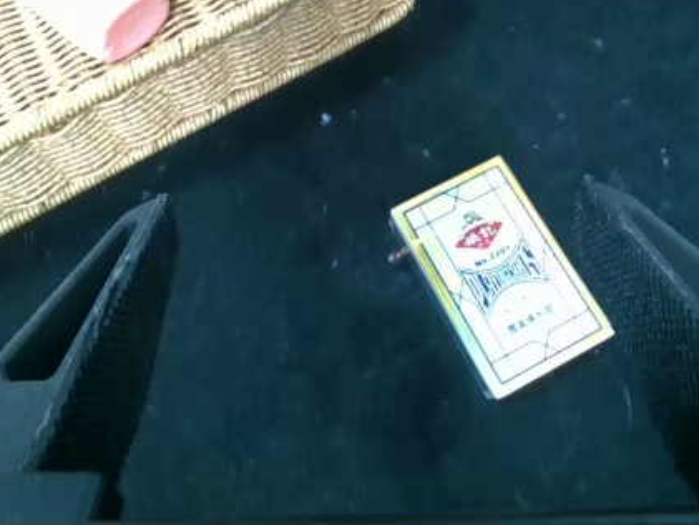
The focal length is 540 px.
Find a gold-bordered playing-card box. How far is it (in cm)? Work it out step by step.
Position in the image: (525, 314)
Edge pixels: (448, 181), (553, 368)
Size in pixels = √((553 − 448)² + (368 − 181)²) = 214 px
Actual size ≈ 9.6 cm
Depth = focal length × actual size / size in pixels = 540 × 9.6 / 214 = 24.2 cm
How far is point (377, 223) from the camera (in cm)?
27.2
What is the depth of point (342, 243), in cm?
26.9
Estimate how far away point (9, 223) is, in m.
0.270
